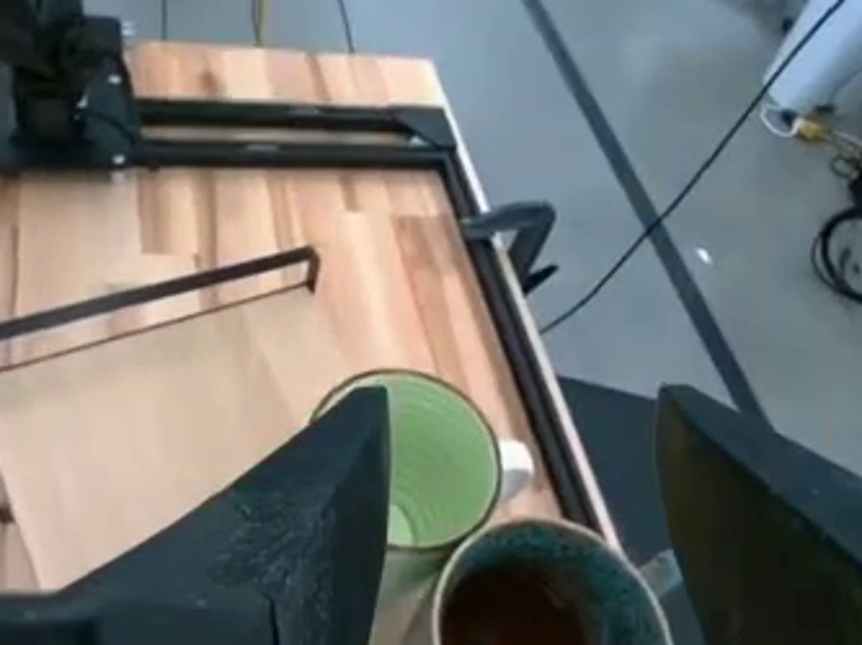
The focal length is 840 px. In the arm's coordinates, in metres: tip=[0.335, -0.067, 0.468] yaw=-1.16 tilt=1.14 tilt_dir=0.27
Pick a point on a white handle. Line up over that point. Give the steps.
White handle: at (514, 452)
Spot straight below the gripper: below the picture
Gap right in the picture ≈ 0.093 m
Gap up in the picture ≈ 0.155 m
Picture right, in the arm's axes = (cos(yaw), sin(yaw)) = (cos(-1.16), sin(-1.16)) = (0.399, -0.917)
Picture up, in the arm's axes = (-sin(yaw), cos(yaw)) = (0.917, 0.399)
Move = gap right × picture right + gap up × picture up = 0.093 × (0.399, -0.917) + 0.155 × (0.917, 0.399) = (0.179, -0.023) m
Target = tip + move = (0.335, -0.067) + (0.179, -0.023) = (0.514, -0.090) m
Length of the move = √(0.179² + (-0.023)²) = 0.180 m
Lined up before moving (within 0.02 m)? 0.180 ≥ 0.02, so no
